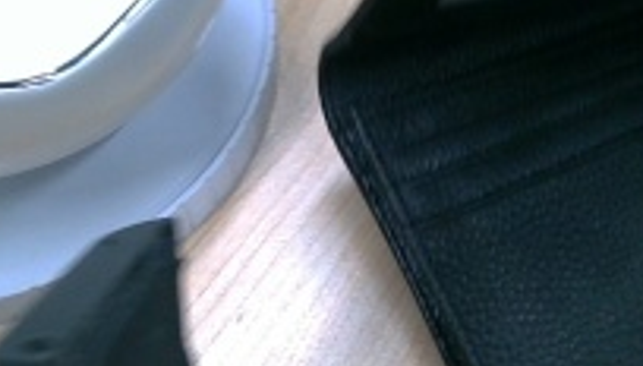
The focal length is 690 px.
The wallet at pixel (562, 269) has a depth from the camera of 16.3 centimeters.
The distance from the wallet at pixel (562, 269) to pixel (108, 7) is 14.2 centimeters.
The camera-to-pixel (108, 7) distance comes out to 19.9 centimeters.
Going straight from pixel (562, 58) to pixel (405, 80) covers 4.6 centimeters.
